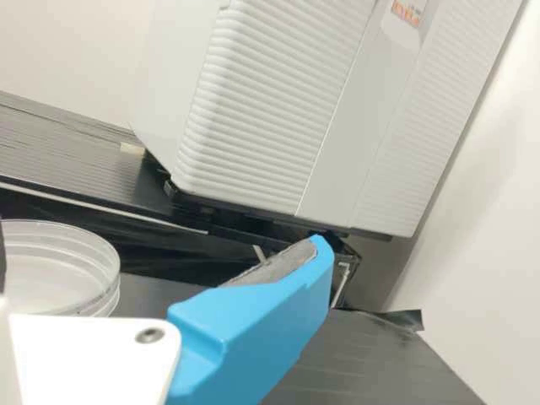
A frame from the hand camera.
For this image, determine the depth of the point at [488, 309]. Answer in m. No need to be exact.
0.40
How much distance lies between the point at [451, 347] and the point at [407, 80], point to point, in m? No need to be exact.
0.30
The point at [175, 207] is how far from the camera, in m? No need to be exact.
0.43
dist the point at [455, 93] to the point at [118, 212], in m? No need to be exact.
0.38
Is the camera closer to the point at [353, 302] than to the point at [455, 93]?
No.
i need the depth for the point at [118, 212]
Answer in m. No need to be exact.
0.39
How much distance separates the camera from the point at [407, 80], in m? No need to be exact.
0.39
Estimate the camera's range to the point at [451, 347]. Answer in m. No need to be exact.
0.43
